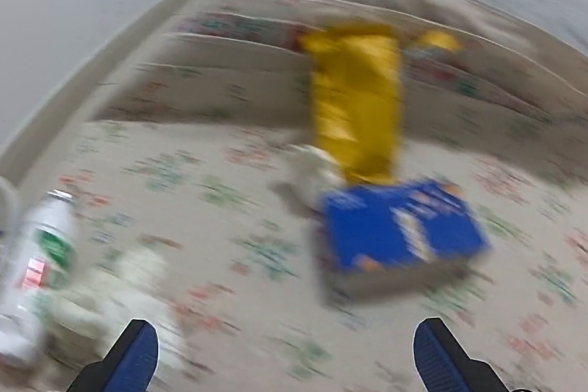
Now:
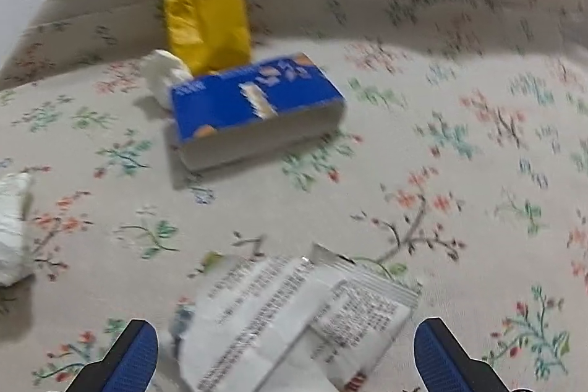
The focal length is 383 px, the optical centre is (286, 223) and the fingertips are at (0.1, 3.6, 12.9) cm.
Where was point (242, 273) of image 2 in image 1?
out of view
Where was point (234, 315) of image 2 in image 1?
out of view
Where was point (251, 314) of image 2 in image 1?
out of view
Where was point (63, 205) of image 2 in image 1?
[200, 297]
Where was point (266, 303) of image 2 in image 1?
out of view
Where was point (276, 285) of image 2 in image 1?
out of view
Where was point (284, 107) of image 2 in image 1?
[439, 249]
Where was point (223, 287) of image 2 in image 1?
out of view
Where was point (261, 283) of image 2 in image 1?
out of view
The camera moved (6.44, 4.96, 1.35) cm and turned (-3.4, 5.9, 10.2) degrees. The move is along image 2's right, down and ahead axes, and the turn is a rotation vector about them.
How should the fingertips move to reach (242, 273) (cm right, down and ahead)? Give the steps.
Match in image 1: out of view, so can't triangulate
Depth ≈ 14.7 cm
Right of the camera = (x − centre x) × depth / focal length = (242 − 286) × 14.7 / 383 = -1.7 cm
Down from the camera = (y − centre y) × depth / focal length = (273 − 223) × 14.7 / 383 = 1.9 cm
Offset = (right, down, depth) − fingertips = (-1.7, 1.9, 14.7) − (0.1, 3.6, 12.9) = (-1.8, -1.7, 1.8) cm
Is that point where the fingertips would close? no
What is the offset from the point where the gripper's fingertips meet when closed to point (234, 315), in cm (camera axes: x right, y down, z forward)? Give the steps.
Match in image 1: out of view, so can't triangulate
Depth ≈ 13.6 cm
Right of the camera = (x − centre x) × depth / focal length = (234 − 286) × 13.6 / 383 = -1.8 cm
Down from the camera = (y − centre y) × depth / focal length = (315 − 223) × 13.6 / 383 = 3.3 cm
Offset = (right, down, depth) − fingertips = (-1.8, 3.3, 13.6) − (0.1, 3.6, 12.9) = (-1.9, -0.3, 0.7) cm
Is that point where the fingertips would close? maybe
